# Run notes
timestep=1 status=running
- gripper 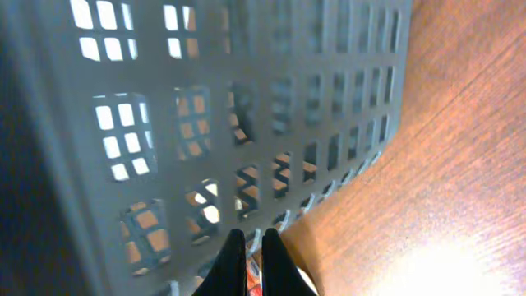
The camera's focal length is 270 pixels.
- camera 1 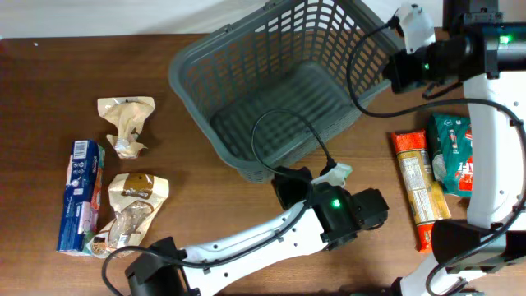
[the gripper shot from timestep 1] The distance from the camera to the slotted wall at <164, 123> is 3.5 in.
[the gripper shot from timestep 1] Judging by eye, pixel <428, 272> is 10.1 in from the camera.
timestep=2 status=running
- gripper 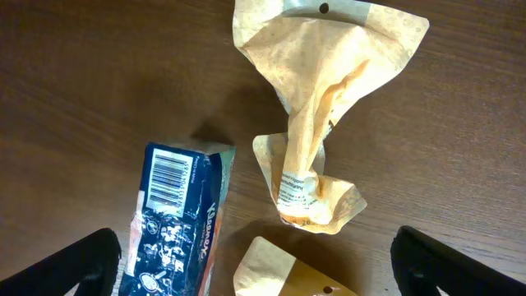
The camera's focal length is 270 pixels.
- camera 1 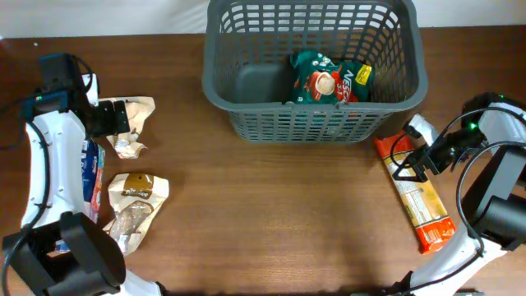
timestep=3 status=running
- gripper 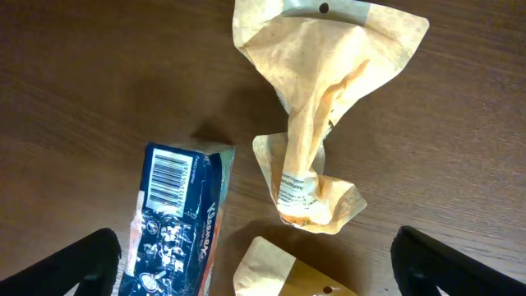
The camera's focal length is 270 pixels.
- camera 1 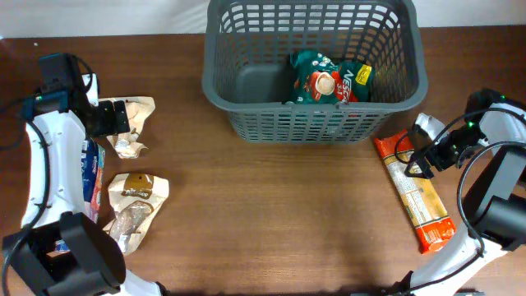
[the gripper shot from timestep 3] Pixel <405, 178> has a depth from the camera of 9.5 in.
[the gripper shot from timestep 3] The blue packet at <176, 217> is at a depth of 7.7 in.
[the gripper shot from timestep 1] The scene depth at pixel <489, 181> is 8.0 in.
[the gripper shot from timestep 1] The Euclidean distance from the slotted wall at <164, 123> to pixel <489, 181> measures 9.4 in.
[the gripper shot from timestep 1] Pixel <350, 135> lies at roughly 6.9 in from the camera.
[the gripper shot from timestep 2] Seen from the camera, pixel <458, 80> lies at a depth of 9.0 in.
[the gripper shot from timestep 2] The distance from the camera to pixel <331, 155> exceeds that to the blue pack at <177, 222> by 2.1 in.
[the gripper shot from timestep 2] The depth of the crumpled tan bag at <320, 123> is 7.7 in.
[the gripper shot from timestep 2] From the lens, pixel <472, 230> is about 9.2 in away.
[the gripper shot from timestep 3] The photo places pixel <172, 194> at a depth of 7.6 in.
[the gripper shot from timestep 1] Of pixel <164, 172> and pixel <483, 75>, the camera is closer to pixel <164, 172>.
